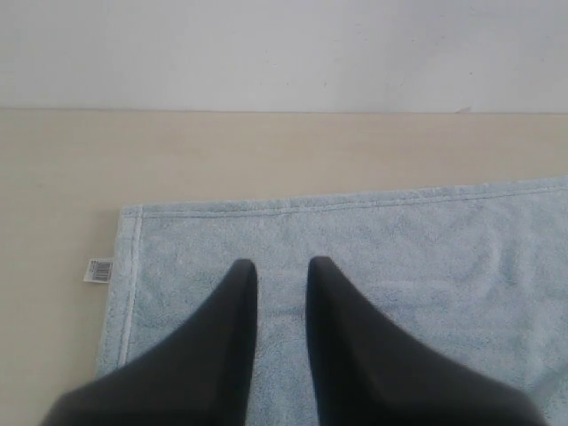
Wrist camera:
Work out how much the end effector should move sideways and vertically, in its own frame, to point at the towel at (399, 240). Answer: 11.8 cm right, then 13.0 cm down.
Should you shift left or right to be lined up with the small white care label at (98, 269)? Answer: Left.
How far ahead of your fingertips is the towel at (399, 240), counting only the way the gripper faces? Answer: 29.9 cm.
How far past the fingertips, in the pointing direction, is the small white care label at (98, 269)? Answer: 25.3 cm.
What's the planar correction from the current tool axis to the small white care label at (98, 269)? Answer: 17.0 cm left, then 13.5 cm down.
